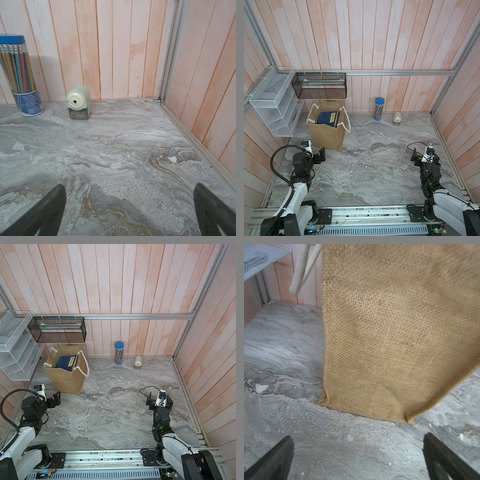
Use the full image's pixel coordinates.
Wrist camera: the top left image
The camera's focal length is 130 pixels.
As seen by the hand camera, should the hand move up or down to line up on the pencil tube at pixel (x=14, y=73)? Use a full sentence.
To aim directly at the pencil tube at pixel (x=14, y=73), the end effector must shift, in its own camera frame, up.
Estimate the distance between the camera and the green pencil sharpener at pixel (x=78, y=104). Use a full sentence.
Judging by eye, the green pencil sharpener at pixel (x=78, y=104) is 37.5 centimetres from the camera.
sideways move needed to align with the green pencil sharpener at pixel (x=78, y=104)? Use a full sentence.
Centering the tool tip on the green pencil sharpener at pixel (x=78, y=104) calls for a sideways translation of 15.1 centimetres left.
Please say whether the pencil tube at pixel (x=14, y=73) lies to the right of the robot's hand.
no
